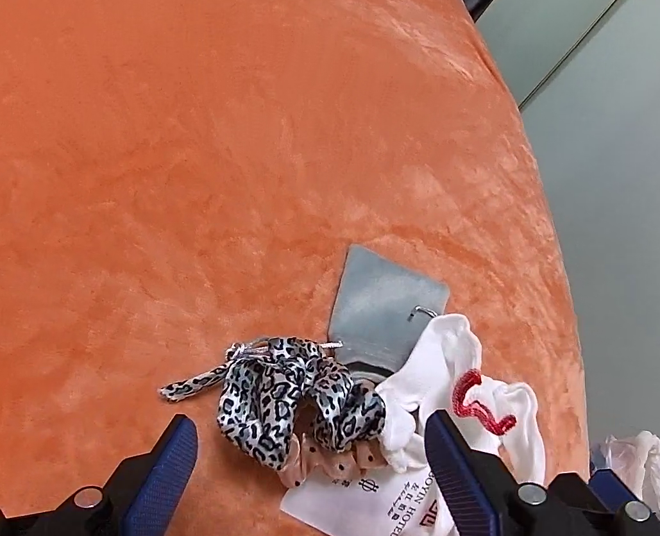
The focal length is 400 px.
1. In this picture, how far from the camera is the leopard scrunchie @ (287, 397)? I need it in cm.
13 centimetres.
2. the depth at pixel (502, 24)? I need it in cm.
149 centimetres.
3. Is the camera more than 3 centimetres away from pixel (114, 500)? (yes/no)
Yes.
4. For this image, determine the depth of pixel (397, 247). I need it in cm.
27 centimetres.
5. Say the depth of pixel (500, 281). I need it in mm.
313 millimetres.
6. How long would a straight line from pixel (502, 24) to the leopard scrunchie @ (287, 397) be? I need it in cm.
202 centimetres.
